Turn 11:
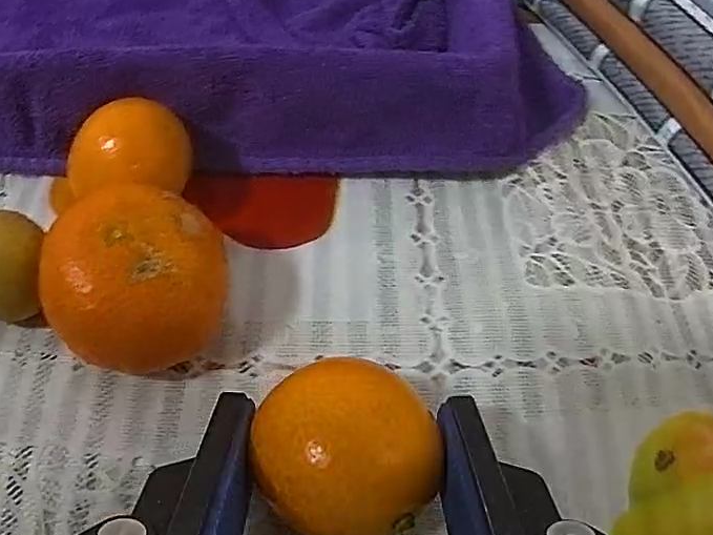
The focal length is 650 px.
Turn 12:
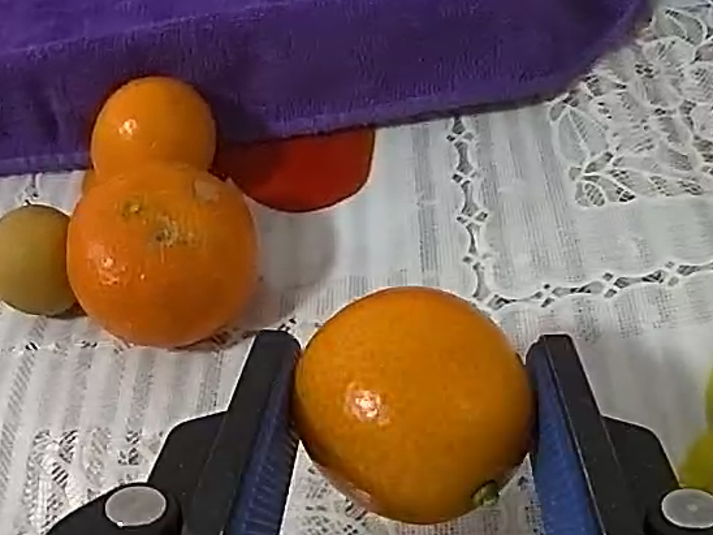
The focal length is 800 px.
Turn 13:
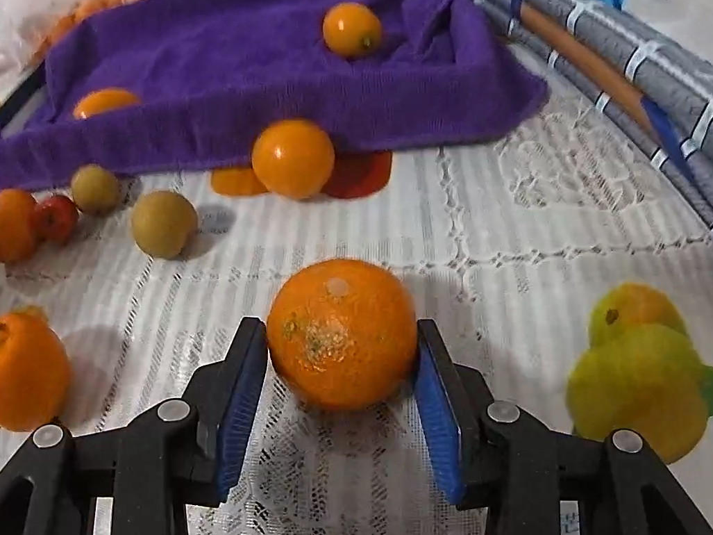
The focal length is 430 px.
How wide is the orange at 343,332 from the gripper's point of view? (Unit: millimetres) 37 millimetres
